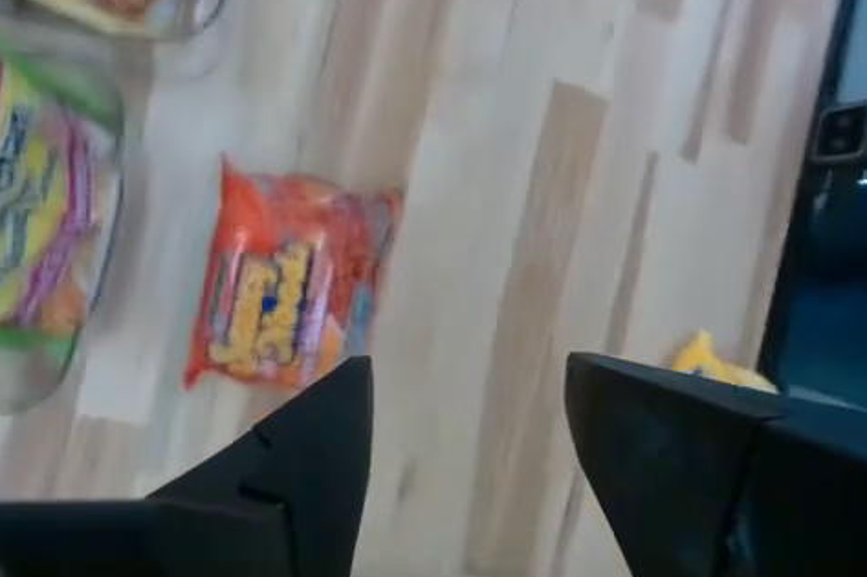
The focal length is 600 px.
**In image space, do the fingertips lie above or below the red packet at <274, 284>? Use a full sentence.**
In the camera image, the fingertips are below the red packet at <274, 284>.

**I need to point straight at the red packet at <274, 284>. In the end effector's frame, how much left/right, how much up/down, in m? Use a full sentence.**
To center the red packet at <274, 284> on the tool axis, the gripper moves 0.096 m to the left and 0.070 m down.

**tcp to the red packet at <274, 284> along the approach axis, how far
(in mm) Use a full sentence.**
Along where the gripper points, the separation between its tips and the red packet at <274, 284> is 241 mm.

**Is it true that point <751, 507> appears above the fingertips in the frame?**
No.

